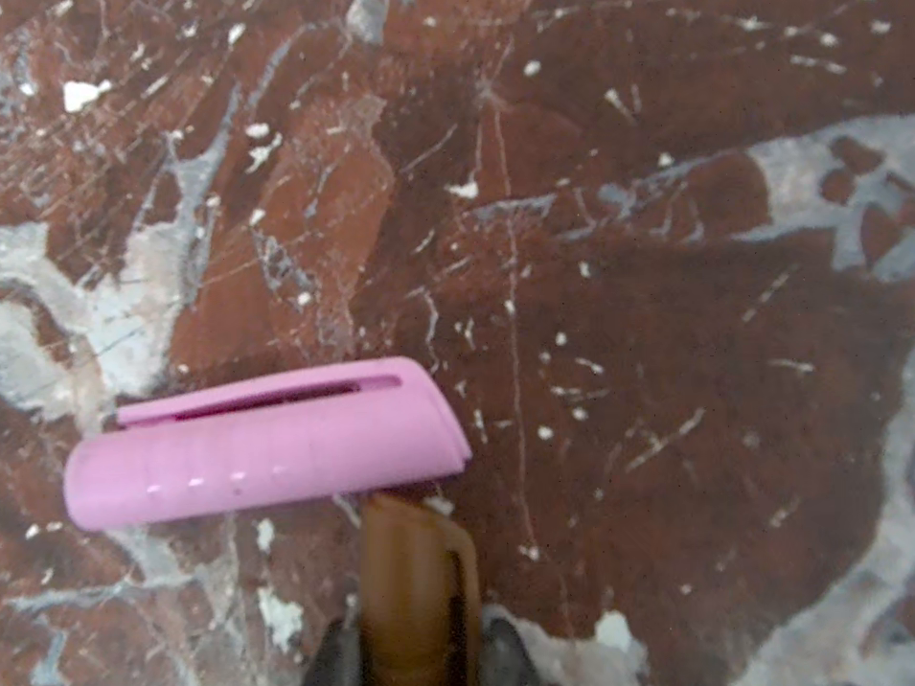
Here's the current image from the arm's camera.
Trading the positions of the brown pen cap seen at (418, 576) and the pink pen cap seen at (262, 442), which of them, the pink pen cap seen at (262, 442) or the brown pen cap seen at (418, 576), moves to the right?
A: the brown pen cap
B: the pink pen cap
B
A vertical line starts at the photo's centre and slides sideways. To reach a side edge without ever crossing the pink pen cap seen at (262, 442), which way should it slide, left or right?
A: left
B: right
B
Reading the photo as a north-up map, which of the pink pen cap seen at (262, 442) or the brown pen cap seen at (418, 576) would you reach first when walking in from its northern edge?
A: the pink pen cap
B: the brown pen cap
A
